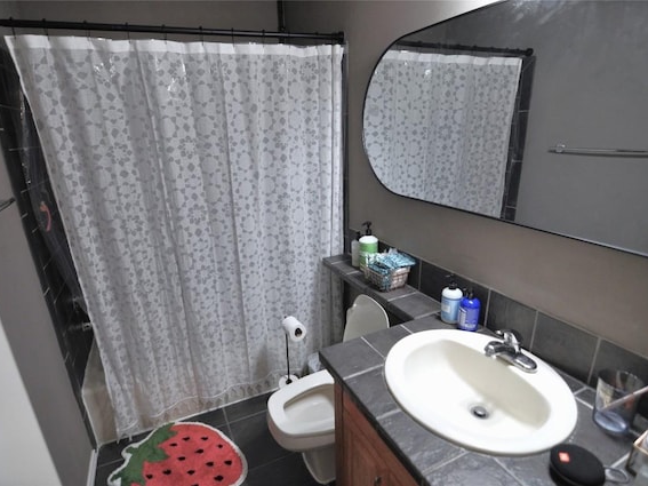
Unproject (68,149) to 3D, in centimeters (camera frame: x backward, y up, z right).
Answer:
(-145, 39, -106)

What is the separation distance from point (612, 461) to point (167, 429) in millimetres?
1998

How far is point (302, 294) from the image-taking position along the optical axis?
215 cm

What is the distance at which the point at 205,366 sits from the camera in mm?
2015

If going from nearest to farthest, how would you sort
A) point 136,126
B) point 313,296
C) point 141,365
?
point 136,126 → point 141,365 → point 313,296

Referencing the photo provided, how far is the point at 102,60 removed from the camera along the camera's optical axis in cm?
144

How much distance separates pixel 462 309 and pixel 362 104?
1098mm

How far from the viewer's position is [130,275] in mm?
1694

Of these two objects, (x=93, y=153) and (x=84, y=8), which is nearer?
(x=93, y=153)

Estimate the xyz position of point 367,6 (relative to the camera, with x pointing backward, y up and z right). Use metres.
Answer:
(-1.66, 1.09, 0.20)

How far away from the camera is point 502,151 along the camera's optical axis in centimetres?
120

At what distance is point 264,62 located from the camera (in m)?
1.70

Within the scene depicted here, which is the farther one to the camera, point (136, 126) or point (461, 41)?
point (136, 126)

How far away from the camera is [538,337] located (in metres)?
1.17

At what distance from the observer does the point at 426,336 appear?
4.12ft

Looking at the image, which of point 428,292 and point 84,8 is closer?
point 428,292

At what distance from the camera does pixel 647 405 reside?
0.93m

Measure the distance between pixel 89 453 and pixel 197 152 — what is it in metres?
1.61

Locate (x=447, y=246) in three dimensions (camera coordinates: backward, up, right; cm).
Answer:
(-148, -1, 50)

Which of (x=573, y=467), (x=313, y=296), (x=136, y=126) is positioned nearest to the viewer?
(x=573, y=467)

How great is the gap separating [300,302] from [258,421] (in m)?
0.72

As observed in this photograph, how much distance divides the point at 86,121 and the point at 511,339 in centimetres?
179

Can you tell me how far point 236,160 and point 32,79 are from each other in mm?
831
